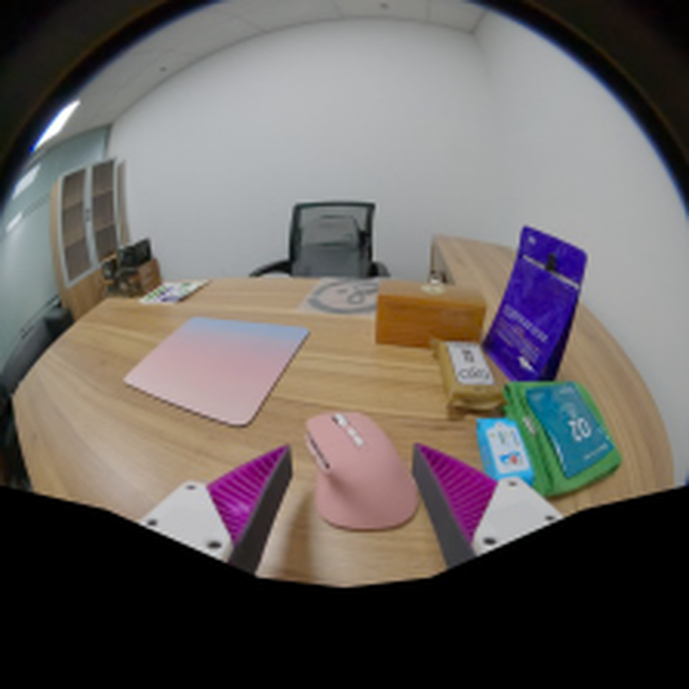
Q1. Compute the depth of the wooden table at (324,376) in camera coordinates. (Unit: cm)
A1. The wooden table at (324,376) sits about 33 cm away.

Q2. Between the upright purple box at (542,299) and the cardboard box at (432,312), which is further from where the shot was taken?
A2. The farther one is the cardboard box.

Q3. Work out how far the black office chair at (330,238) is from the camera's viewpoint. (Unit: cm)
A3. Maybe 114 cm.

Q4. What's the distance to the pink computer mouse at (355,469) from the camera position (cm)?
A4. Estimated at 18 cm.

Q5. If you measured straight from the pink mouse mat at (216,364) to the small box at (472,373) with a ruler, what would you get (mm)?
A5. Best guess: 329 mm.

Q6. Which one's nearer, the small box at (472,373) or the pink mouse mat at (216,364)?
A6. the small box

